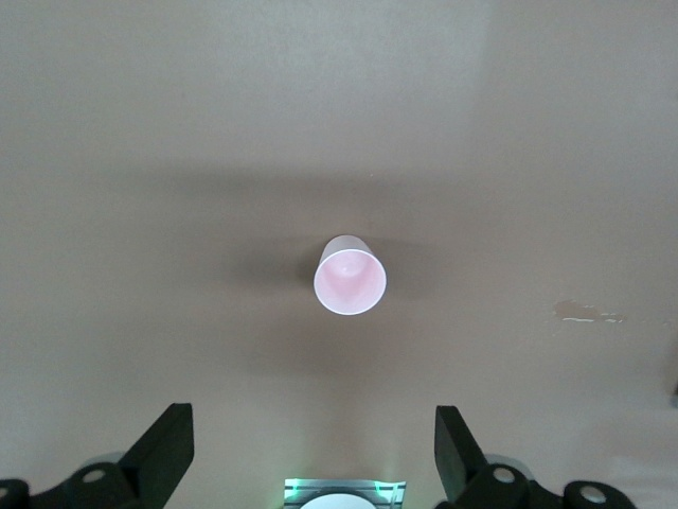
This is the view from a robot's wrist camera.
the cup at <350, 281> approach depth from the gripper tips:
0.34 meters
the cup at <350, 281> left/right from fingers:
0.02 meters right
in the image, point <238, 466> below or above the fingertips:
below
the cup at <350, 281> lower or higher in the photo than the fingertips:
higher
